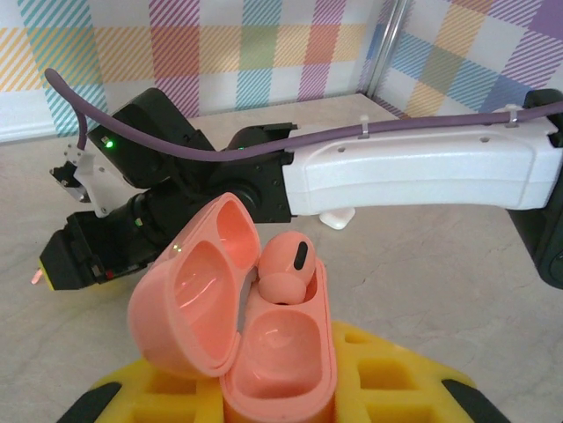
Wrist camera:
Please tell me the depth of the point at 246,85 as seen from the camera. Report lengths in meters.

The depth is 0.745 m.

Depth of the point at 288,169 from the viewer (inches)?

It's roughly 9.8 in from the lens.

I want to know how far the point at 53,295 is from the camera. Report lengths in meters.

That's 0.371 m.

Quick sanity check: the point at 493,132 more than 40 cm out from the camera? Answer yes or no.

no

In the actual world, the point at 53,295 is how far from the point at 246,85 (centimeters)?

Just about 55.2 cm.

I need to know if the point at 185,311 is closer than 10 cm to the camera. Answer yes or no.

yes

